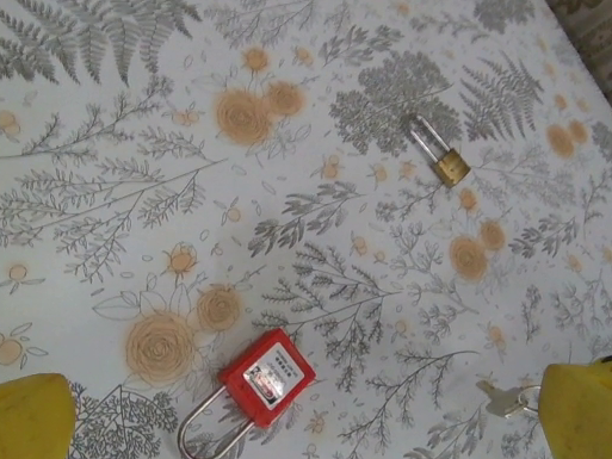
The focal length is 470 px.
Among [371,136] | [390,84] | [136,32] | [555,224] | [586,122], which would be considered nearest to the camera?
[136,32]

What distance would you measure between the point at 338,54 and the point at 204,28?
11.9cm

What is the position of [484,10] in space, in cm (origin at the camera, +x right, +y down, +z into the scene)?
(20.4, -25.1, 52.9)

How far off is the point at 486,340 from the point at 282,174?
8.35 inches

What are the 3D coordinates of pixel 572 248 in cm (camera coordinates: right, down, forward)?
(26.3, 1.9, 46.4)

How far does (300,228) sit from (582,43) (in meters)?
0.54

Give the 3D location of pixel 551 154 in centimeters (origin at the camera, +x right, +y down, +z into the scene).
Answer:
(26.2, -8.0, 49.7)

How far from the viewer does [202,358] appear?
28.0cm

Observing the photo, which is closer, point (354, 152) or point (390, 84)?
point (354, 152)

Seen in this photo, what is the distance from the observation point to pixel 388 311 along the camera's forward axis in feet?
1.14

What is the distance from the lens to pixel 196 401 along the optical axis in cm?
27.1

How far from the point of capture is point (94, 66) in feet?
1.00

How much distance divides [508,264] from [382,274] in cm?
13.9

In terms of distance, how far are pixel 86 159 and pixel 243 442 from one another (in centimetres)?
19.8

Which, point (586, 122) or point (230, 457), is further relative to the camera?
point (586, 122)

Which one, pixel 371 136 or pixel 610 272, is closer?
pixel 371 136

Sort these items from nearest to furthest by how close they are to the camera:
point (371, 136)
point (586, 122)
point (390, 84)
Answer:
1. point (371, 136)
2. point (390, 84)
3. point (586, 122)

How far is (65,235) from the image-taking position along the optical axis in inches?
10.49

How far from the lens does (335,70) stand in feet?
1.31

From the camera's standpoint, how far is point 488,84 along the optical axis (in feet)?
1.60

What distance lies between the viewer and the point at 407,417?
32.7 centimetres

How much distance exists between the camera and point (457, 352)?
364 millimetres

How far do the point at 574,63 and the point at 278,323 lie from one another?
0.52m
